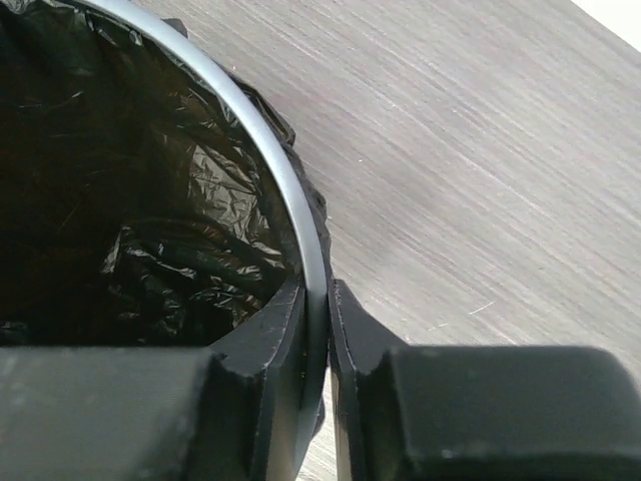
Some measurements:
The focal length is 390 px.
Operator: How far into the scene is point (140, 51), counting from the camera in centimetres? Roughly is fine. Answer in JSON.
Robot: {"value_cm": 15}
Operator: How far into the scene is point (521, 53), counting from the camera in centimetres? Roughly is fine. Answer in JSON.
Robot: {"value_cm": 40}
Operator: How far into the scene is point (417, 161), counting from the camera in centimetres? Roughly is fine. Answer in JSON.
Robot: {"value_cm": 39}
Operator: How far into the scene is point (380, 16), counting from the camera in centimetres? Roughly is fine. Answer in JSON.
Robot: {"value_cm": 39}
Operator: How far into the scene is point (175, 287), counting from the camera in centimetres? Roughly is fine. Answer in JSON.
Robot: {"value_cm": 33}
